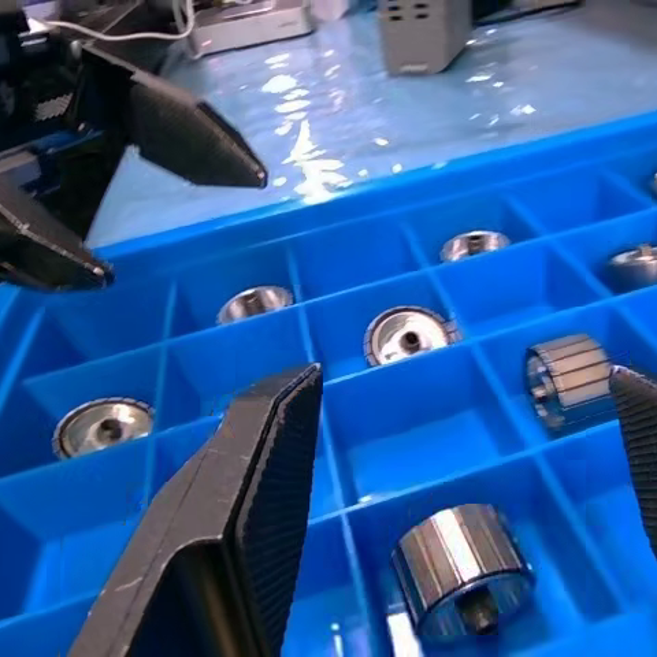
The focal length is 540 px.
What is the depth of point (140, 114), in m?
0.173
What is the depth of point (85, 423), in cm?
18.5
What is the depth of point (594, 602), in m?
0.129
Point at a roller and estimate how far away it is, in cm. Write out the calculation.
Location: (459, 564)
Edge pixels: (402, 593), (520, 553)
Size in the image = sqrt((520 - 402)^2 + (593 - 553)^2) = 125 px
Real size ≈ 3.1 cm
Distance from the camera = focal length * real size / size in the image = 540 * 3.1 / 125 = 13.4 cm
